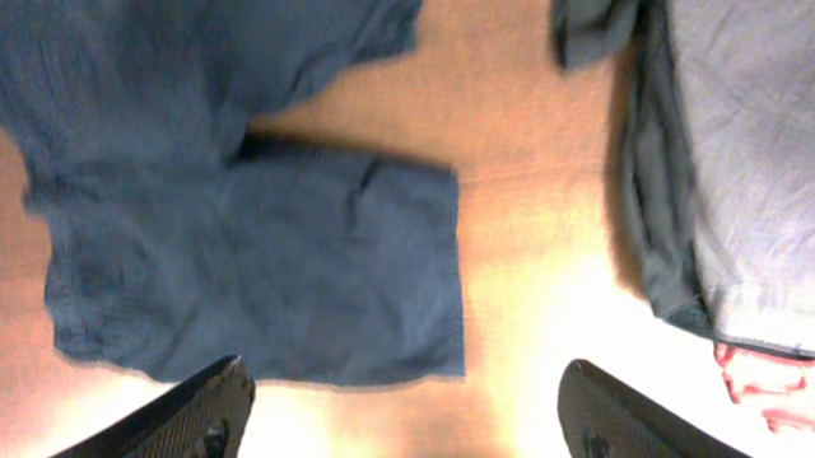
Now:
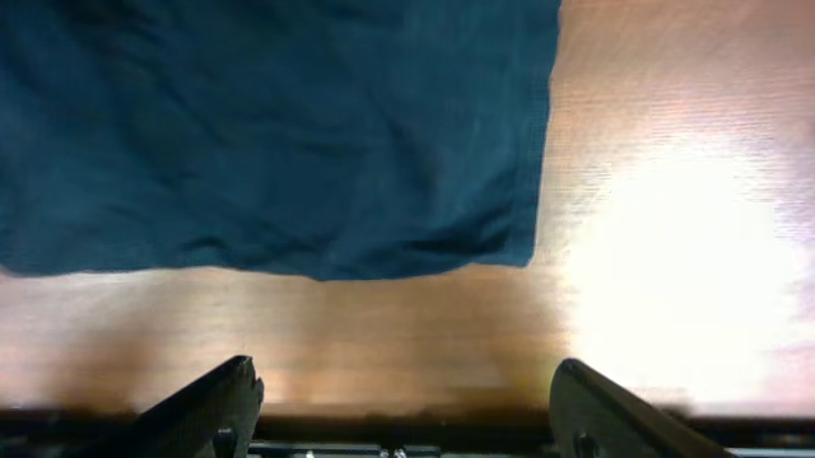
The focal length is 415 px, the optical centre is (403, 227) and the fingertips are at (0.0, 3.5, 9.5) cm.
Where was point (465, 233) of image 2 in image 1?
[425, 354]
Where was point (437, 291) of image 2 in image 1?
[413, 404]
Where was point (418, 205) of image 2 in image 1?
[396, 337]
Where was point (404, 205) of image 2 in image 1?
[389, 336]
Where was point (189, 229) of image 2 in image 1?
[264, 352]
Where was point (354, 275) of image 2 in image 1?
[361, 386]
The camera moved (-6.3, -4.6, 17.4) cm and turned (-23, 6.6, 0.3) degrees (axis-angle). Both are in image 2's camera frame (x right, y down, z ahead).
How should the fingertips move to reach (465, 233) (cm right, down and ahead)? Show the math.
In image 1: (425, 354)
Lens distortion: small
Without the rotation = (425, 354) rotated by (23, -6.6, -0.3) degrees = (377, 183)
Parallax in x = 377 − 465 = -88 px
Pixels from centre = 377 − 403 = -26 px
Depth = (focal length × move right − pixels from centre × move ahead) / parallax = (415 × (-6.3) − (-26) × 17.4) / (-88) = (-2614.5 − (-452.4)) / (-88) = -2162.1 / (-88) = 24.6 cm
Right of the camera = (x − centre x) × depth / focal length = (465 − 403) × 24.6 / 415 = 3.7 cm
Down from the camera = (y − centre y) × depth / focal length = (233 − 227) × 24.6 / 415 = 0.4 cm
Offset = (right, down, depth) − fingertips = (3.7, 0.4, 24.6) − (0.0, 3.5, 9.5) = (3.7, -3.1, 15.1) cm
Between the fingers? no
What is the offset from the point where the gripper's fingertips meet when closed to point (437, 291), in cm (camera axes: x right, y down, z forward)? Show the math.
In image 1: (413, 404)
Lens distortion: small
Without the rotation = (413, 404) rotated by (23, -6.6, -0.3) degrees = (366, 228)
Parallax in x = 366 − 437 = -71 px
Pixels from centre = 366 − 403 = -37 px
Depth = (focal length × move right − pixels from centre × move ahead) / parallax = (415 × (-6.3) − (-37) × 17.4) / (-71) = (-2614.5 − (-643.8)) / (-71) = -1970.7 / (-71) = 27.8 cm
Right of the camera = (x − centre x) × depth / focal length = (437 − 403) × 27.8 / 415 = 2.3 cm
Down from the camera = (y − centre y) × depth / focal length = (291 − 227) × 27.8 / 415 = 4.3 cm
Offset = (right, down, depth) − fingertips = (2.3, 4.3, 27.8) − (0.0, 3.5, 9.5) = (2.3, 0.8, 18.3) cm
Between the fingers? no
